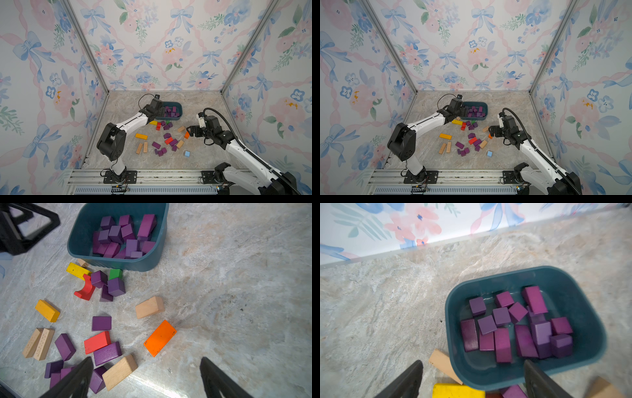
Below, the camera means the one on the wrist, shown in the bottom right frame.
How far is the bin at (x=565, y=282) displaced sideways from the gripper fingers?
Right: 17.4 centimeters
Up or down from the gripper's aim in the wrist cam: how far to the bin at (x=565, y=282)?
Up: 2.5 centimeters
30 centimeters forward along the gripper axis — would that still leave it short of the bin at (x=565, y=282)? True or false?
False
